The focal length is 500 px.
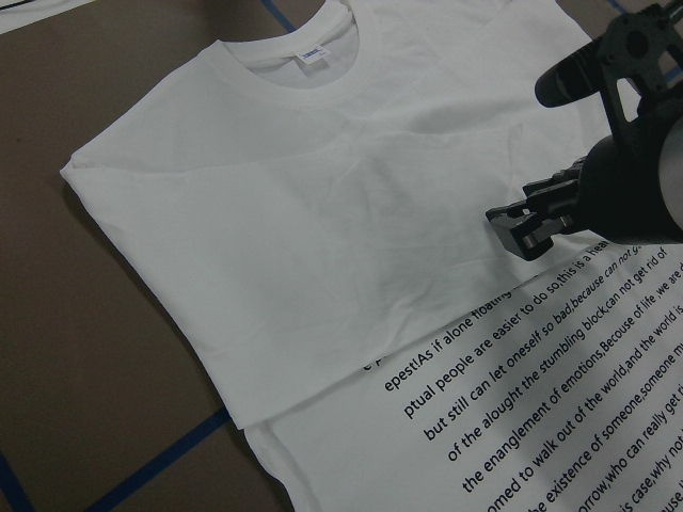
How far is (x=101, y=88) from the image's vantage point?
0.444 m

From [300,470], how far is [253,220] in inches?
7.79

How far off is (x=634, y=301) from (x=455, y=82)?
276 mm

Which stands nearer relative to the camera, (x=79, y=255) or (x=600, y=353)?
(x=79, y=255)

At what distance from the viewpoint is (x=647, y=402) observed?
404mm

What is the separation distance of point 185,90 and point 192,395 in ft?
0.907

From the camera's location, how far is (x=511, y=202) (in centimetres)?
46.2

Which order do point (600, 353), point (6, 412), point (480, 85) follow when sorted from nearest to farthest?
point (6, 412)
point (600, 353)
point (480, 85)

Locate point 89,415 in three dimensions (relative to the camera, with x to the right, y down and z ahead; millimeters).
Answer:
(-170, 105, 333)

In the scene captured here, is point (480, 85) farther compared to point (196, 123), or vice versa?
point (480, 85)

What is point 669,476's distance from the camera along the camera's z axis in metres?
0.382

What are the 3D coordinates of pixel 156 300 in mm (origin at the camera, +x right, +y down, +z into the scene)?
(-139, 31, 373)

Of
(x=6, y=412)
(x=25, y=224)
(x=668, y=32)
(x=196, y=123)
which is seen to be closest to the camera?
(x=668, y=32)

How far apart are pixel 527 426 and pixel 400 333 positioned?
119 mm

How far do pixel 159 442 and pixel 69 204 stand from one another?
7.86 inches

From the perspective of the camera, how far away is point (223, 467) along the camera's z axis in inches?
13.14

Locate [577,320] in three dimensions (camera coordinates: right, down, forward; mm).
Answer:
(201, 53, 423)

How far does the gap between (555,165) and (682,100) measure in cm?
22.5

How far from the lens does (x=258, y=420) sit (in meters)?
0.347

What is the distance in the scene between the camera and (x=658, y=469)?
0.383 metres

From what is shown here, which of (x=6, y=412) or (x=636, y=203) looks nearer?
(x=636, y=203)

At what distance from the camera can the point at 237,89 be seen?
0.468 metres

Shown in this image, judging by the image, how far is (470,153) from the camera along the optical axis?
1.575 feet
